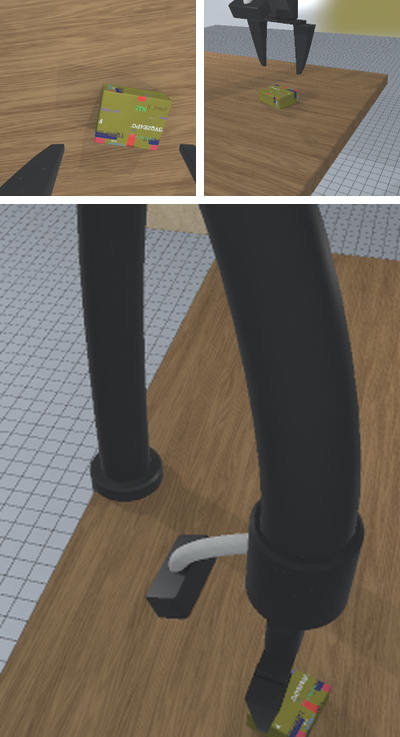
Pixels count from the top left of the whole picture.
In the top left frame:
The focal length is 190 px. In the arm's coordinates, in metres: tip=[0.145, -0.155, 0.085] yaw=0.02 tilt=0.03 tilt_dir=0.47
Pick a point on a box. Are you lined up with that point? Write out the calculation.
Box: at (131, 117)
Spot straight below the gripper: (116, 116)
Gap right in the picture ≈ 0.014 m
Gap up in the picture ≈ -0.001 m
Picture right, in the arm's axes = (cos(yaw), sin(yaw)) = (cos(0.02), sin(0.02)) = (1.000, 0.020)
Picture up, in the arm's axes = (-sin(yaw), cos(yaw)) = (-0.020, 1.000)
Move = gap right × picture right + gap up × picture up = 0.014 × (1.000, 0.020) + (-0.001) × (-0.020, 1.000) = (0.014, -0.001) m
New position = tip + move = (0.145, -0.155) + (0.014, -0.001) = (0.159, -0.156) m
Distance to move = √(0.014² + (-0.001)²) = 0.014 m
Lined up (within 0.02 m)? 0.014 < 0.02, so yes
